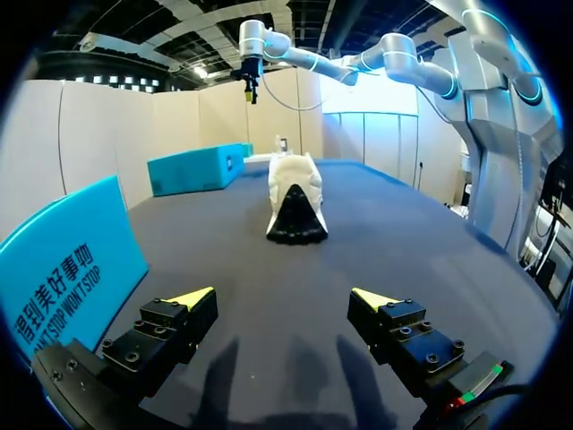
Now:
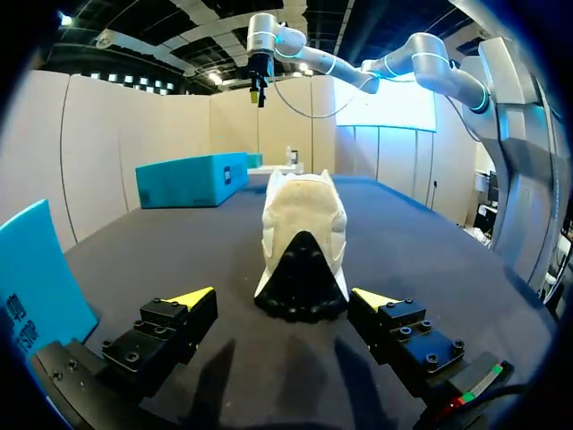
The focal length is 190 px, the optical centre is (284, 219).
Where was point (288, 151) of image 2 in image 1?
[278, 140]
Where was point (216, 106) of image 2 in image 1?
[204, 100]
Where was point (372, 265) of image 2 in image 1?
[347, 217]
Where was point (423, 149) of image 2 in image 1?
[407, 132]
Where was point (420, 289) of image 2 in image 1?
[382, 230]
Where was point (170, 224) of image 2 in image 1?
[187, 204]
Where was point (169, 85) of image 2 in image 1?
[154, 82]
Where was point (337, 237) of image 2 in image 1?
[316, 190]
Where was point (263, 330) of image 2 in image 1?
[276, 251]
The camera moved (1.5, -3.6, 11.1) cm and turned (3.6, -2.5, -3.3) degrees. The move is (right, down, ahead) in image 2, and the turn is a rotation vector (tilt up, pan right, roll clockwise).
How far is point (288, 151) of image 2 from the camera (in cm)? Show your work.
Same point in image 1: (278, 140)
Lens distortion: small
With the camera's turn undone = (278, 140) rotated by (-3.6, 2.5, 3.3) degrees = (290, 154)
Shift in y = 154 - 151 = 3 px, too small to triangulate
Depth: about 205.5 cm
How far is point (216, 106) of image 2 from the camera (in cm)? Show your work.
Same point in image 1: (204, 100)
Lens distortion: too large to triangulate
Depth: about 235.4 cm
